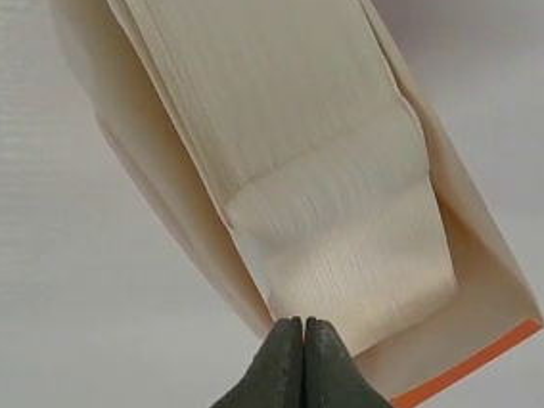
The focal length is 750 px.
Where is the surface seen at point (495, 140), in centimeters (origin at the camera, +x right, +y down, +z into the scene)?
(9.6, -2.7, 31.9)

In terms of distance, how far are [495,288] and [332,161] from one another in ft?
0.174

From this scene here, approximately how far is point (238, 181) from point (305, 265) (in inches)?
1.00

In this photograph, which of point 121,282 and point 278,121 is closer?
point 278,121

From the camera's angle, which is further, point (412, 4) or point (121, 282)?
point (121, 282)

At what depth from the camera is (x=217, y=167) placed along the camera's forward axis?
0.564ft

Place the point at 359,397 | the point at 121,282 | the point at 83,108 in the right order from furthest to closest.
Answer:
the point at 121,282
the point at 83,108
the point at 359,397

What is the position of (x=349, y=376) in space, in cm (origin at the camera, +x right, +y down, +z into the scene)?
(1.1, 2.5, 10.5)

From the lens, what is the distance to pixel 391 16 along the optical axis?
0.275m

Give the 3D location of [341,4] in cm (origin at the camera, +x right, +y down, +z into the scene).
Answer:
(1.6, -4.5, 17.1)

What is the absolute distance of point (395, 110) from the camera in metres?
0.169

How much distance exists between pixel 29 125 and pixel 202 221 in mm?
116

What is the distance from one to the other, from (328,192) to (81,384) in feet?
0.680

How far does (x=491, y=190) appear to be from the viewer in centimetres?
33.6

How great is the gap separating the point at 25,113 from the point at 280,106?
0.399ft

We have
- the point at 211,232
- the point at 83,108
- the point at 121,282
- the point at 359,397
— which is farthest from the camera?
the point at 121,282

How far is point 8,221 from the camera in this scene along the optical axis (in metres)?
0.280

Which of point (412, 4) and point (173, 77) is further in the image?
point (412, 4)

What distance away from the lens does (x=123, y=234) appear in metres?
0.296

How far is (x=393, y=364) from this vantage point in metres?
0.183

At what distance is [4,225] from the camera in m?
0.280

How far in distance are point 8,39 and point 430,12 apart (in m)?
0.147

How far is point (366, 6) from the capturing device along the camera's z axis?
17.0 cm
